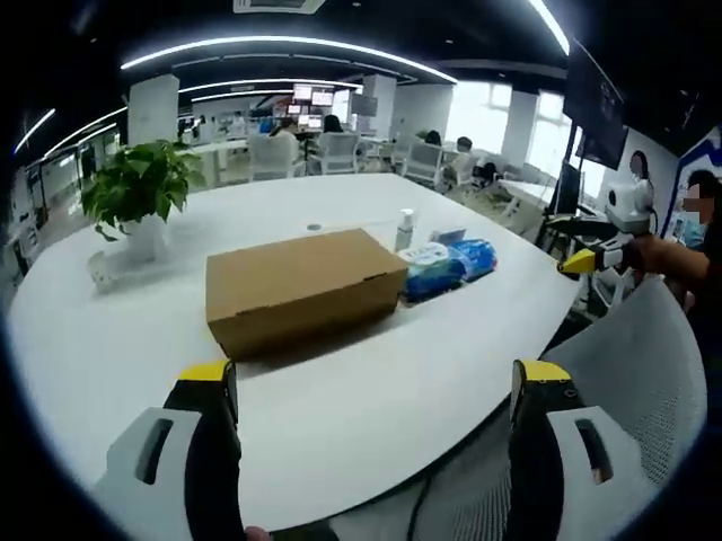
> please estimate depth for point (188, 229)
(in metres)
Point (188, 229) sits about 0.581 m away.
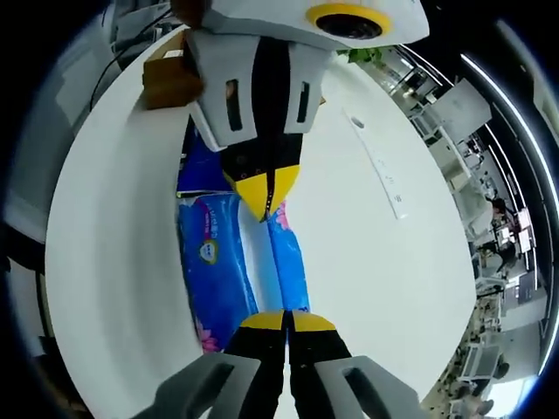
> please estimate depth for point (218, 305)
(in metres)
Point (218, 305) sits about 0.117 m away.
